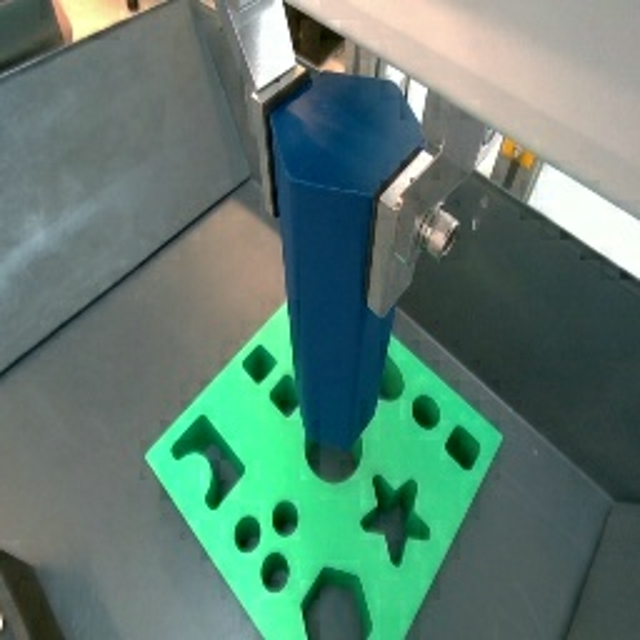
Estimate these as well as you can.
Operator: Give the depth of the green board at (333,533) relative to the camera.
a) 0.32 m
b) 0.17 m
Robot: a)
Operator: Which one is closer to the lens, the surface at (293,521) or the surface at (136,228), in this image?
a) the surface at (136,228)
b) the surface at (293,521)
Robot: b)
Operator: What distance separates the surface at (103,486) from the camera?
a) 0.11 m
b) 0.20 m
c) 0.38 m
Robot: c)
Operator: Where along the depth axis is the surface at (66,558), counting from the camera?
a) 0.35 m
b) 0.64 m
c) 1.18 m
d) 2.15 m
Robot: a)
Operator: Guess how far the surface at (71,131) is from the lens.
a) 0.30 m
b) 0.47 m
Robot: b)
